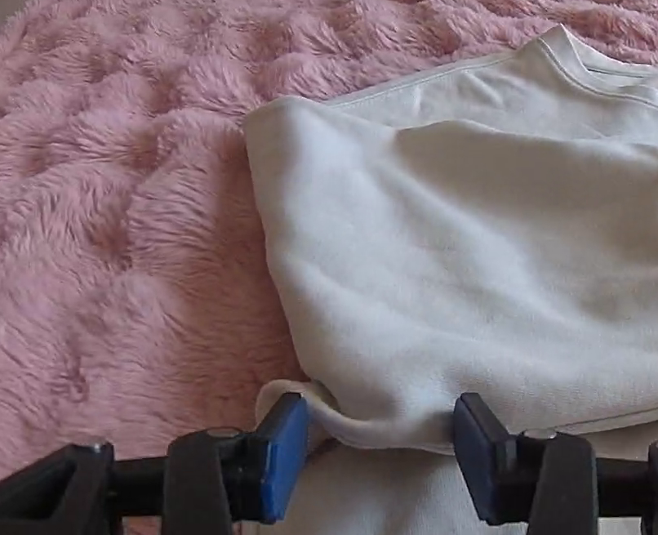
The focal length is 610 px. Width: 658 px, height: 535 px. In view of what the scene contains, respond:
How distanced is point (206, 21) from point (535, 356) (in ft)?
1.412

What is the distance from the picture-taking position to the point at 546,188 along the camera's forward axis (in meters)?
0.244

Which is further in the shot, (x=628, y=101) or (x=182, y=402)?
(x=628, y=101)

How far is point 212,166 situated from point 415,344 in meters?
0.163

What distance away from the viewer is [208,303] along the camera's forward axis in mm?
238

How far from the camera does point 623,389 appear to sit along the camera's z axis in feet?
0.563

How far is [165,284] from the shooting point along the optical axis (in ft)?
0.807

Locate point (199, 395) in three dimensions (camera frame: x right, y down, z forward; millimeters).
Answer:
(-45, 44, 203)

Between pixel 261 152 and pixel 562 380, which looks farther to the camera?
pixel 261 152

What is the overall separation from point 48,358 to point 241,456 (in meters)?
0.147

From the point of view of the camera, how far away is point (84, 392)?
0.203 metres

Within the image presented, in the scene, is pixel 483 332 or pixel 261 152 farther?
pixel 261 152

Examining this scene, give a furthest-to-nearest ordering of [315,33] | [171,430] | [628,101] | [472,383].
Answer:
[315,33], [628,101], [171,430], [472,383]

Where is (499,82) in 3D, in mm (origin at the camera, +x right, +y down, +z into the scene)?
(105, -116, 358)

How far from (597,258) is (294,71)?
0.238 m

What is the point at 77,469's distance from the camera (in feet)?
0.281

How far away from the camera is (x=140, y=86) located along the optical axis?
0.394m

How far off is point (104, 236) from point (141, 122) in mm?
106

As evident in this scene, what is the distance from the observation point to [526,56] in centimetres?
36.5

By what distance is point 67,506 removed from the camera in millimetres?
74

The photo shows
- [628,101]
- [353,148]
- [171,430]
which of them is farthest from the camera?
[628,101]

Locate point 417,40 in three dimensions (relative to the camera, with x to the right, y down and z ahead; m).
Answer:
(0.064, -0.168, 0.425)

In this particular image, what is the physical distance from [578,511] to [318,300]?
131mm
